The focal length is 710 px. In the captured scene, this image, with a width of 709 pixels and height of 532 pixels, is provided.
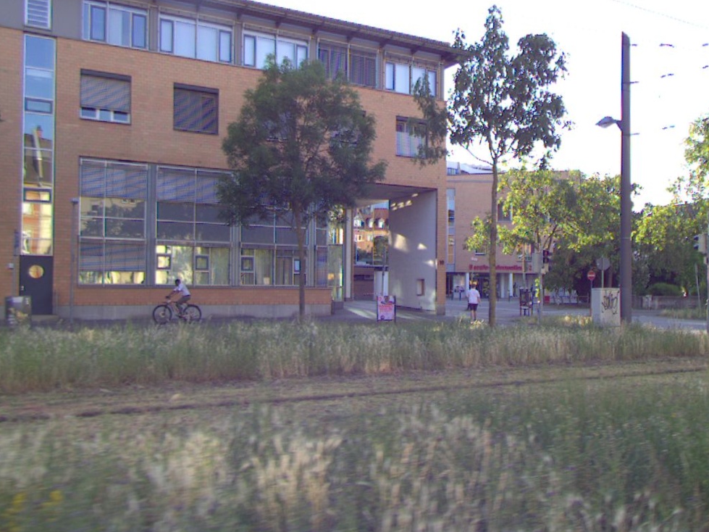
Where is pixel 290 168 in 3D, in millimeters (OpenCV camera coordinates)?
(-2184, -3267, 25121)

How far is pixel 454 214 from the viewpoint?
259ft

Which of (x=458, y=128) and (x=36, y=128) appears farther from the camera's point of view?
(x=36, y=128)

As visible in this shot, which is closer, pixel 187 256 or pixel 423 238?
pixel 187 256

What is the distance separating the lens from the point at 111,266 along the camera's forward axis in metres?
30.9

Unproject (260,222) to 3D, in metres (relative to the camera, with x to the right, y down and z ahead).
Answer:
(-4.36, -1.96, 33.92)

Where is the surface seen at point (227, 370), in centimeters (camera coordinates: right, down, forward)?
(-200, 159, 1155)

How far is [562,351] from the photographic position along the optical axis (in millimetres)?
14829

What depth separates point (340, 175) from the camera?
84.7 feet

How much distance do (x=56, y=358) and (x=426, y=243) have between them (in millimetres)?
29332

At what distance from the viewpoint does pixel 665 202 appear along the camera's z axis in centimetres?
3742

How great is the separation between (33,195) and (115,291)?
7.24 metres

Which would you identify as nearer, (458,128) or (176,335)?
(176,335)

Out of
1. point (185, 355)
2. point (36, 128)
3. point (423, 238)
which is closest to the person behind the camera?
point (185, 355)

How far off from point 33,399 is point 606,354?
11.1m

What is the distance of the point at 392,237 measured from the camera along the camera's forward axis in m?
42.2

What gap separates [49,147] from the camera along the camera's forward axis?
98.7 ft

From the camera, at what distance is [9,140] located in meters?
29.3

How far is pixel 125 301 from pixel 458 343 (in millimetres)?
20595

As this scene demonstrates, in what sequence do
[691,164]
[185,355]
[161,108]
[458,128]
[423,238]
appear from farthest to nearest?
[423,238] > [161,108] > [691,164] > [458,128] > [185,355]

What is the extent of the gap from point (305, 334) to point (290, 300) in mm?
20221

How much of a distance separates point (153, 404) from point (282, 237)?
2558 centimetres

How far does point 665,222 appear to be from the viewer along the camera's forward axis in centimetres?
4003
